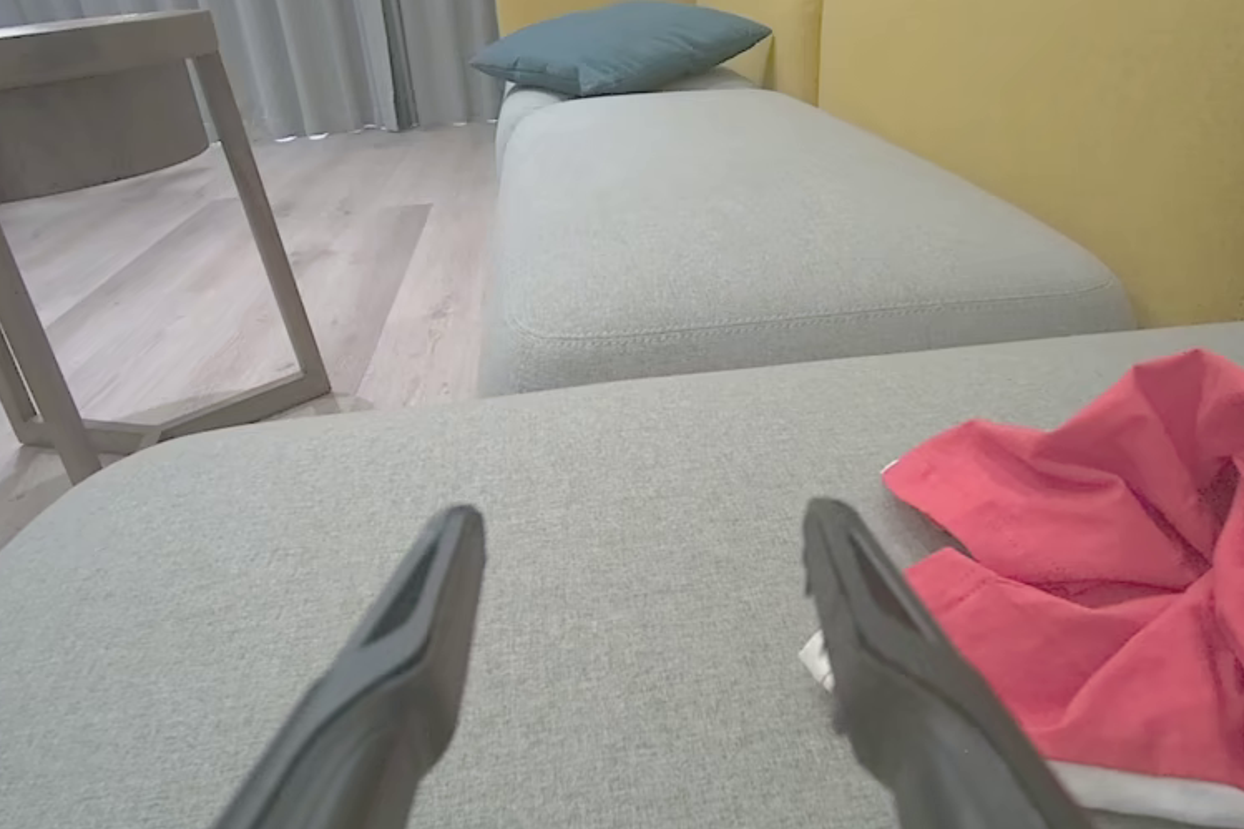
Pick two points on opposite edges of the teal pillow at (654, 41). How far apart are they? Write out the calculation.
Physical span ≈ 55.1 cm
Opposite edges: (497, 76), (750, 20)
Span in the image = √((750 − 497)² + (76 − 20)²) = 259 px
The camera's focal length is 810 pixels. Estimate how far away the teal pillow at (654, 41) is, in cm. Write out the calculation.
Distance = focal length × physical span / span in the image = 810 × 55.1 / 259 = 172.3 cm
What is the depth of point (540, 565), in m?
0.322
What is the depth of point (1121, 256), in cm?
74.4
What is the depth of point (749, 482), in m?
0.360
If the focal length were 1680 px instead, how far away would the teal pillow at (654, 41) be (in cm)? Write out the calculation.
Distance = focal length × physical span / span in the image = 1680 × 55.1 / 259 = 357.4 cm
